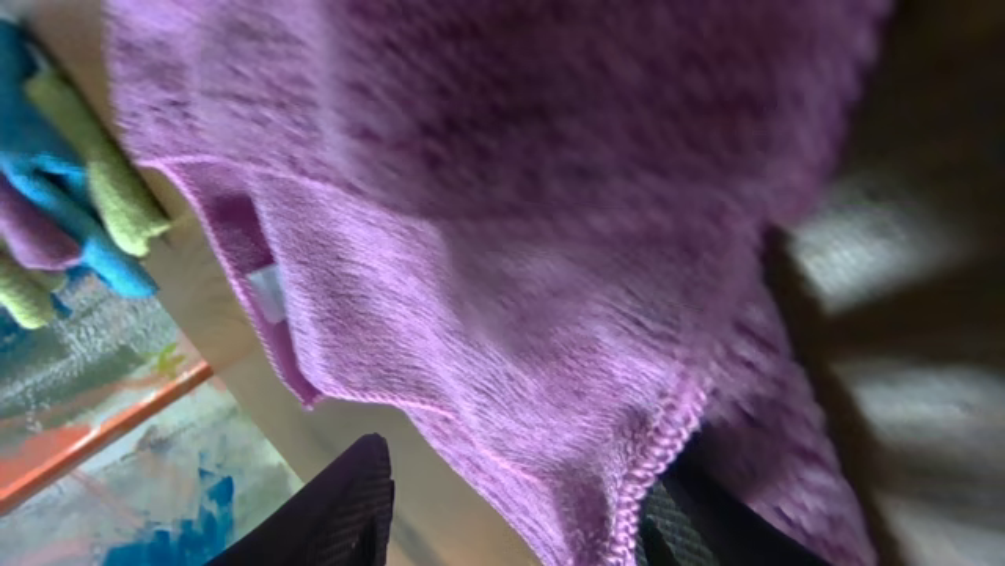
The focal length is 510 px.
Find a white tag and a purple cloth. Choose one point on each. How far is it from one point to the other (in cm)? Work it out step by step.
White tag: at (263, 280), depth ~ 16.3 cm
Purple cloth: at (40, 244), depth ~ 30.4 cm
Difference across the image ~ 20.2 cm
Depth difference = 30.4 - 16.3 = 14.1 cm
Straight-line distance = sqrt(difference across the image**2 + depth difference**2) = sqrt(20.2**2 + 14.1**2) = 24.6 cm
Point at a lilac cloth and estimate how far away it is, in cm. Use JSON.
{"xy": [507, 170], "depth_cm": 6.1}
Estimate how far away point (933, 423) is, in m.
0.058
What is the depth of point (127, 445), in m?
1.002
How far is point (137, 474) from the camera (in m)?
1.000
